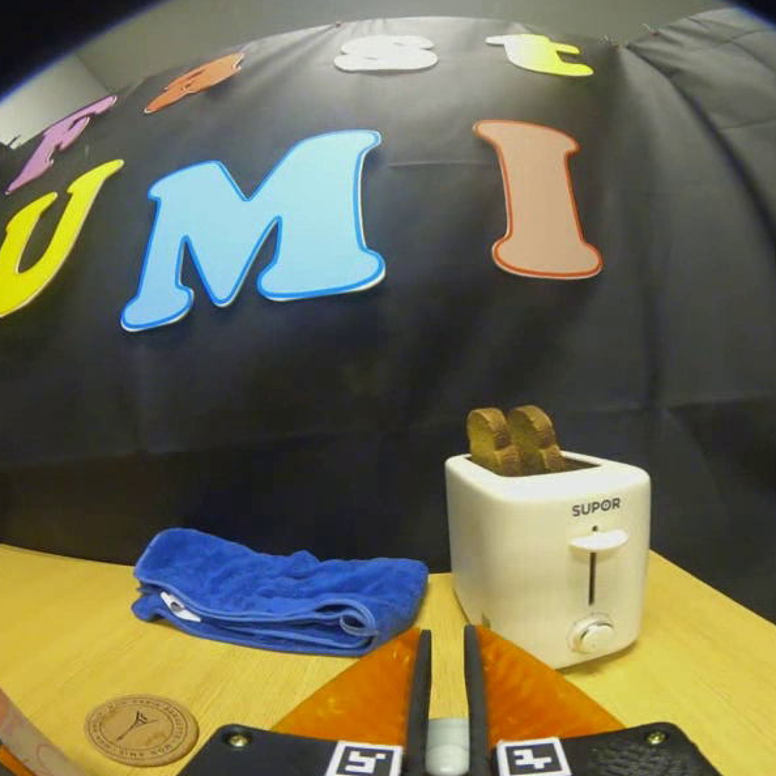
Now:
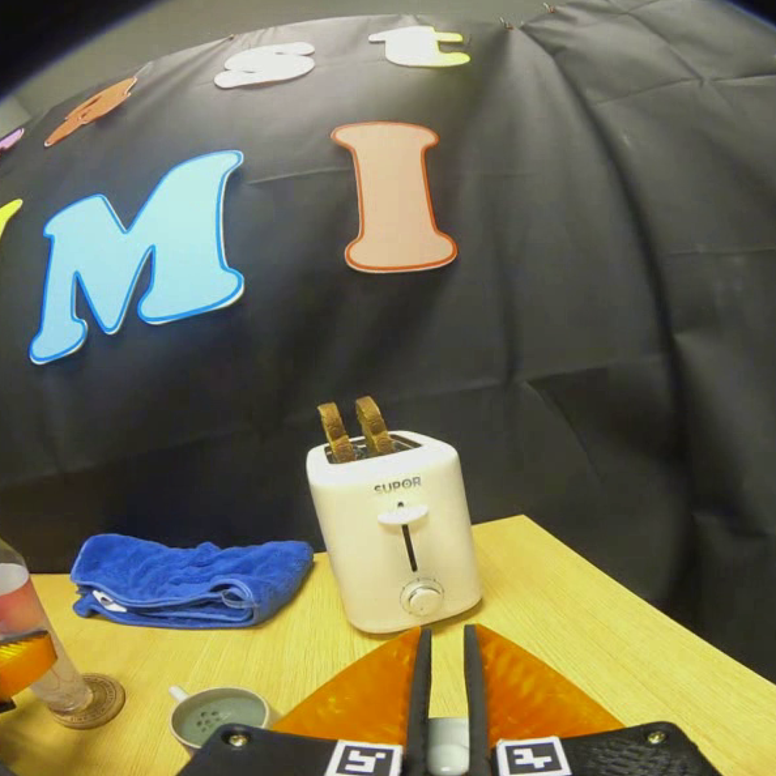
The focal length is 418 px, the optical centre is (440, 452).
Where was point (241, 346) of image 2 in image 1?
[370, 337]
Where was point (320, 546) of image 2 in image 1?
[440, 567]
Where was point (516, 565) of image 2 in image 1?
[655, 599]
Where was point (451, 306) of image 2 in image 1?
[594, 321]
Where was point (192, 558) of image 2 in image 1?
[286, 567]
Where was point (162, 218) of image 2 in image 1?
[290, 191]
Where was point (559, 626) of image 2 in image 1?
[720, 667]
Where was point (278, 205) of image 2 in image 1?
[420, 192]
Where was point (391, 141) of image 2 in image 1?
[533, 142]
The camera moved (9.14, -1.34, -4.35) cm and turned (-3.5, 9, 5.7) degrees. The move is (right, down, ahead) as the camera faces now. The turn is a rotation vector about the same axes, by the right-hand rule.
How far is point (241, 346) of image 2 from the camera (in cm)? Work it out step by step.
Match in image 1: (370, 337)
Lens distortion: too large to triangulate
Depth by eye ~ 47.0 cm
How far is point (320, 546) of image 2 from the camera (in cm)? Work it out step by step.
Match in image 1: (440, 567)
Lens distortion: too large to triangulate
Depth by eye ~ 55.2 cm
